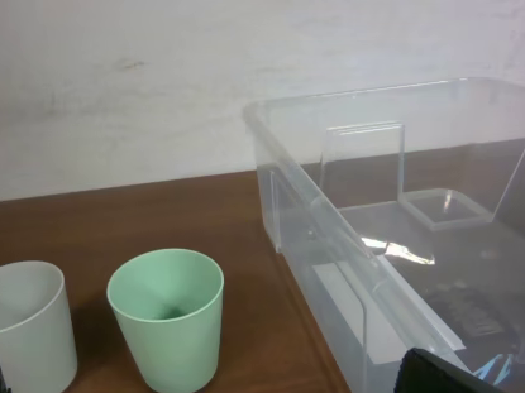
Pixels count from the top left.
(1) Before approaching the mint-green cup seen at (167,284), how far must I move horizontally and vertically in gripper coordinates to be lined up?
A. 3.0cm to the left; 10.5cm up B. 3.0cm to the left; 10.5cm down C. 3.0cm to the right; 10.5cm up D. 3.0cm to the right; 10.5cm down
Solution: B
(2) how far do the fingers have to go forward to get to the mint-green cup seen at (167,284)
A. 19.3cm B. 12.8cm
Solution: A
